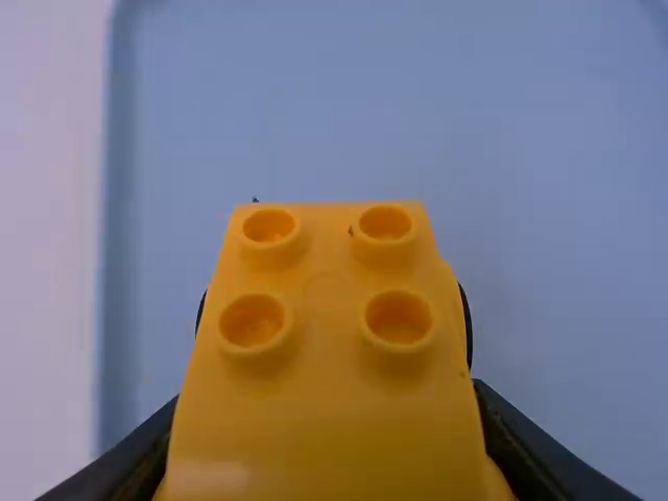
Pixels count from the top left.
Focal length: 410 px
How far is the taxi @ 324,385 from me, looking through this camera?
A) 5.7 centimetres
B) 20.7 centimetres
C) 10.9 centimetres
D) 3.0 centimetres

A)

If you measured straight from the taxi @ 324,385 to point 43,282 with a ruler, what would you get?
A) 29.9 centimetres
B) 14.3 centimetres

B)

Does point 239,262 appear deeper in the image than point 460,141?
A) No
B) Yes

A)

Report the depth difference of point 156,88 with respect to point 43,282.
A) 4.8 centimetres
B) 2.2 centimetres
C) 3.2 centimetres
D) 7.1 centimetres

C)

I need to know if point 461,216 is closer than 10 centimetres to the camera.
A) Yes
B) No

B)

